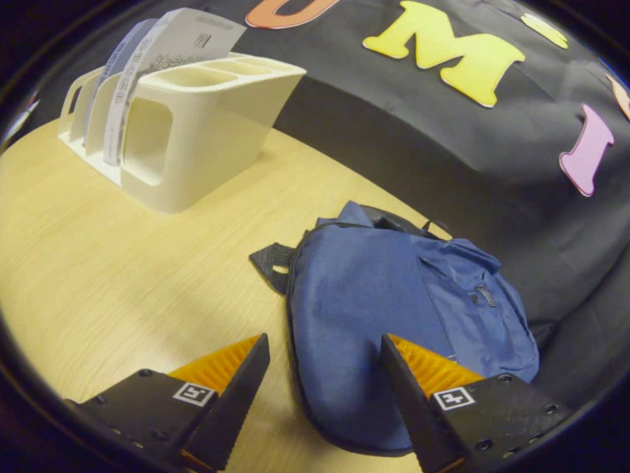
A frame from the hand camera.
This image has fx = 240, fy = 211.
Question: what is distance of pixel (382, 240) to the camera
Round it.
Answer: About 26 cm

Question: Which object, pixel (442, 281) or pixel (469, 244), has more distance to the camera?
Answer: Pixel (469, 244)

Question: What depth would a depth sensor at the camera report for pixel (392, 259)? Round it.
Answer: About 24 cm

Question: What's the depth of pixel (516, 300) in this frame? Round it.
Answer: About 27 cm

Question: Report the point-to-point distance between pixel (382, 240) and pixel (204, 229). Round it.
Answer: About 19 cm

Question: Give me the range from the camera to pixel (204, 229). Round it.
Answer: About 23 cm

